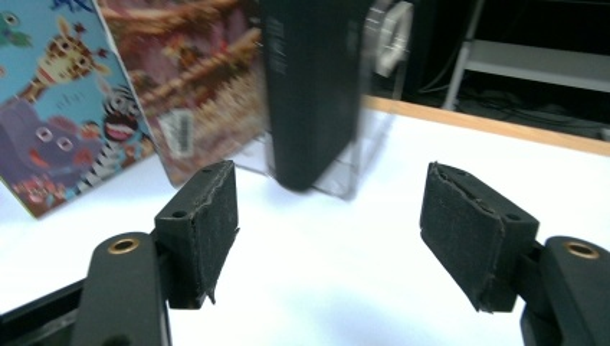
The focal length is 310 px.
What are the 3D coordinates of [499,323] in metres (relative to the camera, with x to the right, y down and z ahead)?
(0.115, 0.088, 0.181)

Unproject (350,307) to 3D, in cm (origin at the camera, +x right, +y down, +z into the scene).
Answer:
(2.8, 8.2, 19.1)

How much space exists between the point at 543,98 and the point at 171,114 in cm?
218.6

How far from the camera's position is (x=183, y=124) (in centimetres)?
26.5

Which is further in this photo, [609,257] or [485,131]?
[485,131]

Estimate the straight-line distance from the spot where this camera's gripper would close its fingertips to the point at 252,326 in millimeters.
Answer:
116

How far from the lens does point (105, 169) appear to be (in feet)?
0.938

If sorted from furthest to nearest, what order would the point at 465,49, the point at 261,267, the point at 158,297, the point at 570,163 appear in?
the point at 465,49 → the point at 570,163 → the point at 261,267 → the point at 158,297

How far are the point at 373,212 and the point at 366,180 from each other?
4.0 cm

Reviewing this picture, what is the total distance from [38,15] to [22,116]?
7.2 centimetres

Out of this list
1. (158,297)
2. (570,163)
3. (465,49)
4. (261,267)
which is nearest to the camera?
(158,297)

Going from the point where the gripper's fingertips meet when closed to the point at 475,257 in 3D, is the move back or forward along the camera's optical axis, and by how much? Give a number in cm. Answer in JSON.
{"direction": "back", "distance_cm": 3.6}

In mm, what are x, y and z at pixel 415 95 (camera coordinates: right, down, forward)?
(570, -395, 1603)

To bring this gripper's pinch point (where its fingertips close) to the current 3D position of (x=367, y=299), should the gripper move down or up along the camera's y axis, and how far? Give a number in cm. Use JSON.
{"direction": "down", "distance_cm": 7.2}

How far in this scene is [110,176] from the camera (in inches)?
11.46

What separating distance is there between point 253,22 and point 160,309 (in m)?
0.299

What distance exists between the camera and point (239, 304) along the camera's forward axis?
0.635 feet

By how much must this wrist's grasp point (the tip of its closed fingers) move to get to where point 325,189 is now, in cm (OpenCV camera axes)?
(1.0, 0.8, 15.9)

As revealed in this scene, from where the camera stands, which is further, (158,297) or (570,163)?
(570,163)

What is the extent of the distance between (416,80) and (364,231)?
149.9cm

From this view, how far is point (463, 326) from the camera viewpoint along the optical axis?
180 mm

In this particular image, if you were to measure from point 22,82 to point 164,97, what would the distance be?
95 mm

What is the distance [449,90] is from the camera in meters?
1.647

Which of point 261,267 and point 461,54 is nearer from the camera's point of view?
point 261,267

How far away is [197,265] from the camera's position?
0.235 feet

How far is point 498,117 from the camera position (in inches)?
67.65

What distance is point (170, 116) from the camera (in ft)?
0.832
